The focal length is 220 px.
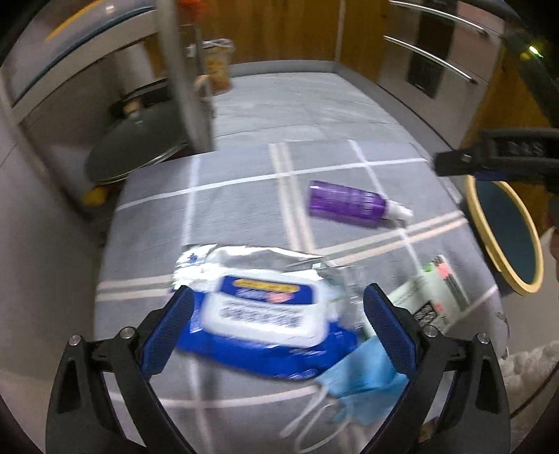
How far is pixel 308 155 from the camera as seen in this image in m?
0.295

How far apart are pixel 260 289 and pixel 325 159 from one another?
0.688 feet

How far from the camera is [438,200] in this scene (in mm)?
252

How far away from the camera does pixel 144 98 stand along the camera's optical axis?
1.501 ft

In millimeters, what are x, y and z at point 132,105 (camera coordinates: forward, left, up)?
(307, 293, 250)

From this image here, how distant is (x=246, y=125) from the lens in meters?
0.752

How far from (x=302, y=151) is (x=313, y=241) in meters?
0.149

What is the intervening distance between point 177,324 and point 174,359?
0.357 feet

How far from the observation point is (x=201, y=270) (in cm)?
18.0

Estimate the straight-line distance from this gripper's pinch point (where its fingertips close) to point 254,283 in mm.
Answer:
47

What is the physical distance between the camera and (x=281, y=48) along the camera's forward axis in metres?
0.984

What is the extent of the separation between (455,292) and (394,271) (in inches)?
3.09

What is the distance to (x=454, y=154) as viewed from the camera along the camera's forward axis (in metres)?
0.105

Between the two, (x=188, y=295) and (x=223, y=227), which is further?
(x=223, y=227)

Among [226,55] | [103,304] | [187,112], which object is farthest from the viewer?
[226,55]

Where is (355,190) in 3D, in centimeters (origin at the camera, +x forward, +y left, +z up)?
(22.1, -8.6, 4.2)

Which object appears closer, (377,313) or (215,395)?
(377,313)

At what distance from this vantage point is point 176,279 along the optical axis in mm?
173

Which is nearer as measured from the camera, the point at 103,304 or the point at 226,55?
the point at 103,304

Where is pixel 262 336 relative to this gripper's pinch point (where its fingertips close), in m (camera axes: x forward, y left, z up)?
(0.010, 0.010, -0.042)

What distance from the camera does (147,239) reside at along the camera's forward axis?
0.720 feet

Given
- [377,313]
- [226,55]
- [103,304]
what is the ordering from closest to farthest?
[377,313] < [103,304] < [226,55]

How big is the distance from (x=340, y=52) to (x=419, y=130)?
83.9 centimetres

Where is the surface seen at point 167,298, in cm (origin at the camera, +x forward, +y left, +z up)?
(18.4, 10.8, -6.8)

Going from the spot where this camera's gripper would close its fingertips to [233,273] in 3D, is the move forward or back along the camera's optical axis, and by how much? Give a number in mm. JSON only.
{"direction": "forward", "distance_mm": 50}

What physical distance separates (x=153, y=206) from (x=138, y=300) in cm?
12.4

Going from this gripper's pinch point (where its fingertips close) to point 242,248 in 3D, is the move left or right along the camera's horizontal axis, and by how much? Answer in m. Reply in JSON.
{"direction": "left", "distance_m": 0.031}
